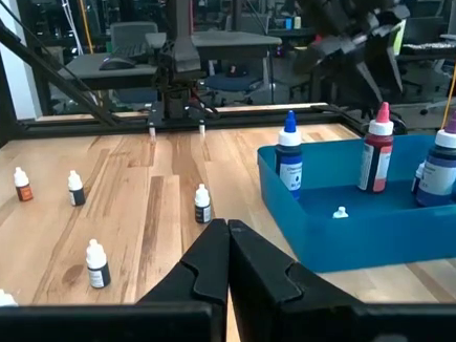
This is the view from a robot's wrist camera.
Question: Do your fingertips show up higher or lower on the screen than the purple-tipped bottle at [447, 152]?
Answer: Lower

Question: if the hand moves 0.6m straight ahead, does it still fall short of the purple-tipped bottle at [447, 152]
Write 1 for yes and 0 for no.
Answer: 0

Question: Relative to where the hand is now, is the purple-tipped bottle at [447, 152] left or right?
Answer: Right

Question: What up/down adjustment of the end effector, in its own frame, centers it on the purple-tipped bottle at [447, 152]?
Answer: Down: 0.056m

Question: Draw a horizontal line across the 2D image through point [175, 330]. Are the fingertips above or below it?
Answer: Above

